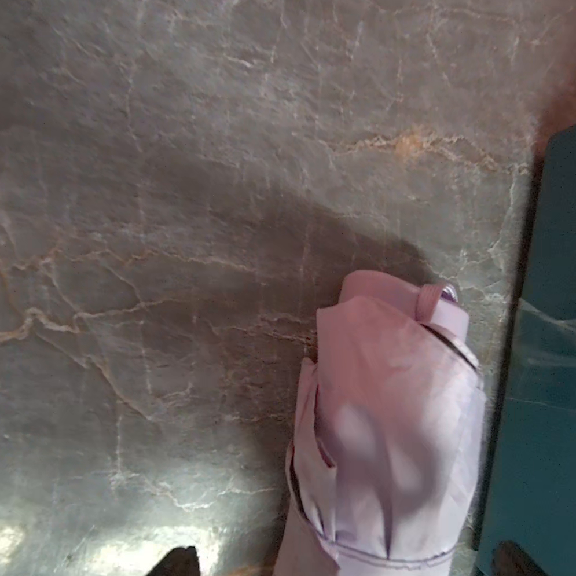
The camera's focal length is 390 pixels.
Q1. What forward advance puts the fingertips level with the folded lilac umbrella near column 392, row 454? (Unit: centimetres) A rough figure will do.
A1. 2 cm

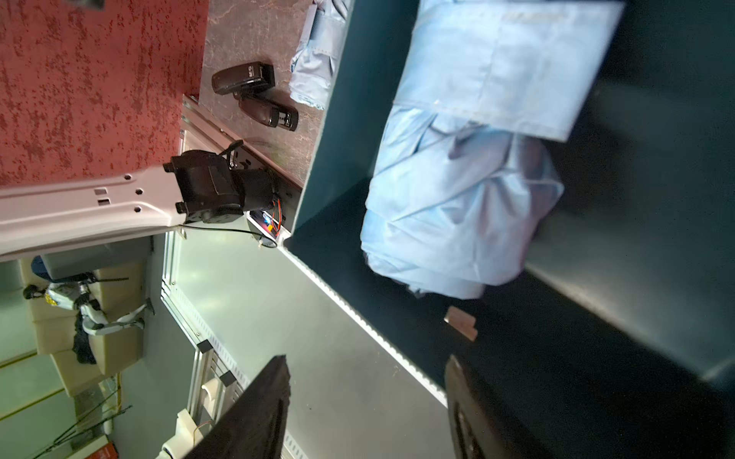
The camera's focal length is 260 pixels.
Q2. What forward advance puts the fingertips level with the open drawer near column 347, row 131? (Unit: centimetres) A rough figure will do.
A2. 7 cm

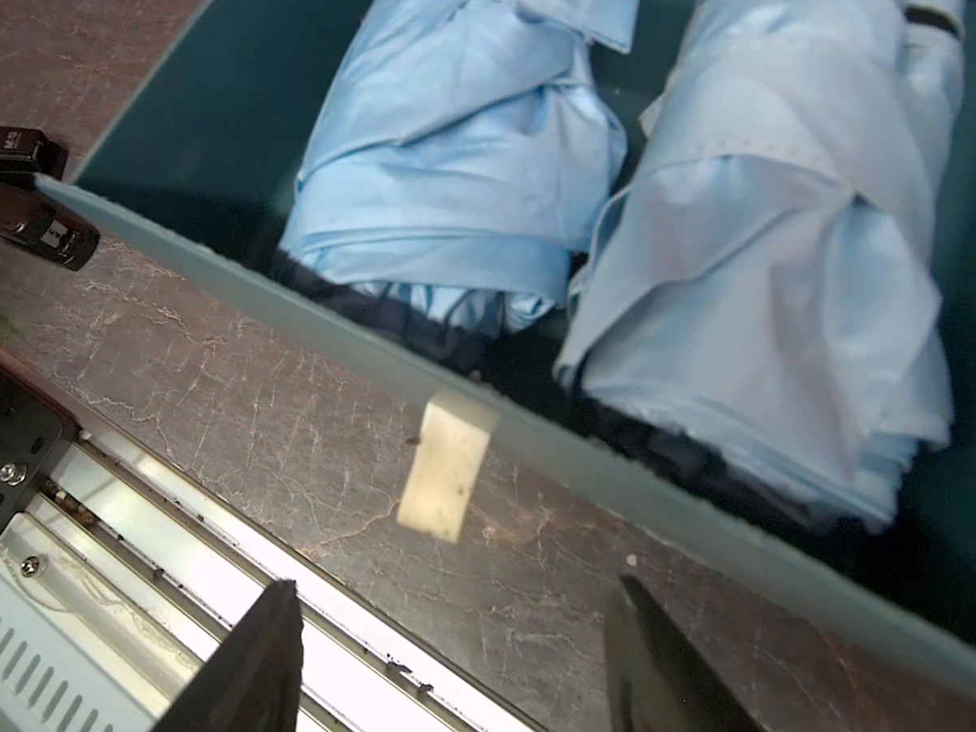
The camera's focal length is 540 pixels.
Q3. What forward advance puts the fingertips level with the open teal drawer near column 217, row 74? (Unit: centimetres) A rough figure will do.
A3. 9 cm

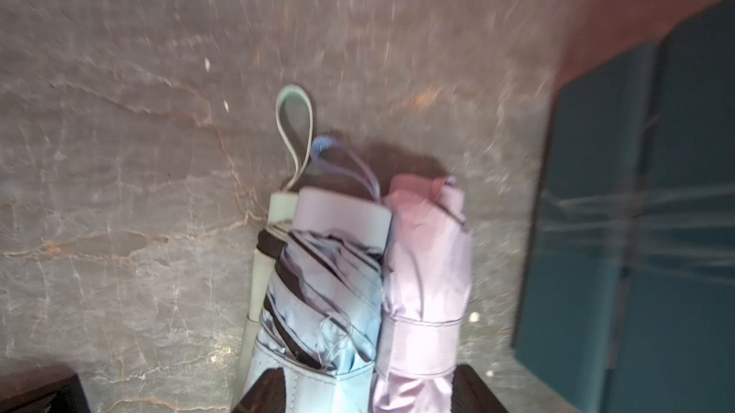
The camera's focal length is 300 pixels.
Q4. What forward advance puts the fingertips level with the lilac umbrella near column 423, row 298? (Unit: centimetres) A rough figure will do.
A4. 6 cm

